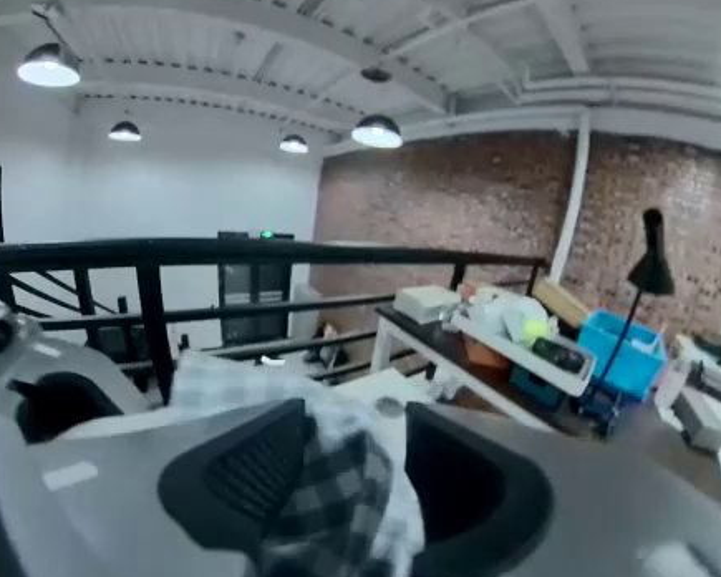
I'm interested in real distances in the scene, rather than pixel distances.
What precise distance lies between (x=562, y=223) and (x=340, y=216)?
4357 millimetres

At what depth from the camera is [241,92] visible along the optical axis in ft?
9.765

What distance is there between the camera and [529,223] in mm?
2368

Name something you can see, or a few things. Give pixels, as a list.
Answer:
- checked pillowcase (319, 541)

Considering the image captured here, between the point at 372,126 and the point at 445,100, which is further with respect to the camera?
the point at 445,100

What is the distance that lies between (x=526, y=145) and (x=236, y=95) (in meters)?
4.030

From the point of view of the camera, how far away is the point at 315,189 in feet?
20.128

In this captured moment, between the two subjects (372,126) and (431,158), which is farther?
(431,158)

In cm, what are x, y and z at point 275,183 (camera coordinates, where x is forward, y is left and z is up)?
(546.5, 199.6, 249.6)

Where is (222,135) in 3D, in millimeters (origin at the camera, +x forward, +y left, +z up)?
(4364, 2903, 3246)

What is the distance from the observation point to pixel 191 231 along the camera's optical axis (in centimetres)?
472.4

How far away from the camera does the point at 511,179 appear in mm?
2483

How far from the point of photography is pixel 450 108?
2.948m

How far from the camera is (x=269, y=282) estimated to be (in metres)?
6.384

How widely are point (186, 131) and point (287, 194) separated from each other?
2675 mm

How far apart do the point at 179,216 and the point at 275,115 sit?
304.2 cm

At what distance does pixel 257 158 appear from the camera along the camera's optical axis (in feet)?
16.389

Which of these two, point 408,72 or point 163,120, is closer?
point 408,72
